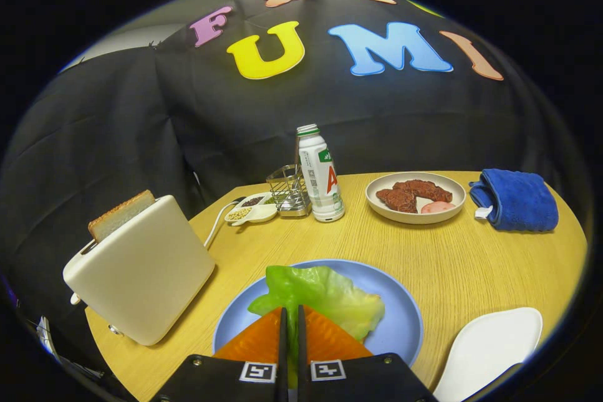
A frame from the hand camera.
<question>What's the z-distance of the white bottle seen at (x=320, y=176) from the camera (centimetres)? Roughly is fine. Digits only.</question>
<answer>34</answer>
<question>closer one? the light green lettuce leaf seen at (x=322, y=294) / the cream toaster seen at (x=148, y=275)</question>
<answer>light green lettuce leaf</answer>
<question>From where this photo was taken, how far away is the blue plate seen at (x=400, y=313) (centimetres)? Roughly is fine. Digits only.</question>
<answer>16</answer>
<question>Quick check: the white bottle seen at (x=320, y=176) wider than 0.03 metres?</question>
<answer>Yes</answer>
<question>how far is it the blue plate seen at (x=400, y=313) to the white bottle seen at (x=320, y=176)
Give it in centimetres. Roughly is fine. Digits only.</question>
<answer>27</answer>
